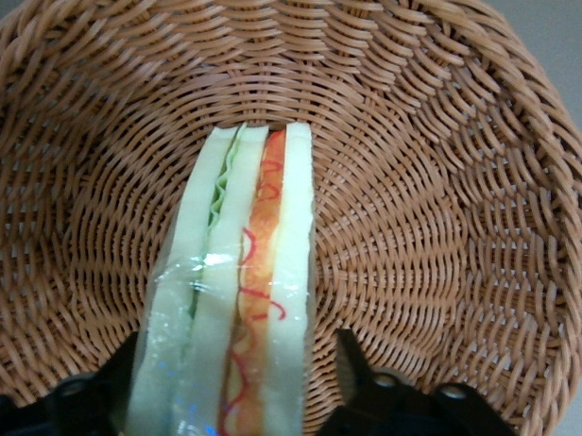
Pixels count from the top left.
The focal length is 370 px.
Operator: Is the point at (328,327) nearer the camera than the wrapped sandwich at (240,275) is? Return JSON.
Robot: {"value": false}
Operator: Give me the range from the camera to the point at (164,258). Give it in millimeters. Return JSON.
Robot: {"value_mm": 128}
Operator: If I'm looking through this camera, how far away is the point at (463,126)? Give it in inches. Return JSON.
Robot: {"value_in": 6.6}
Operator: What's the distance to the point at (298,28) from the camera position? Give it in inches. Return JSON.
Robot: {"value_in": 6.5}
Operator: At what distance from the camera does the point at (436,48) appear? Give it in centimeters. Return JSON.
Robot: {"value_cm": 14.9}
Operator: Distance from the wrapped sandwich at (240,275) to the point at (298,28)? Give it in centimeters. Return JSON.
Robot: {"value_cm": 11.5}
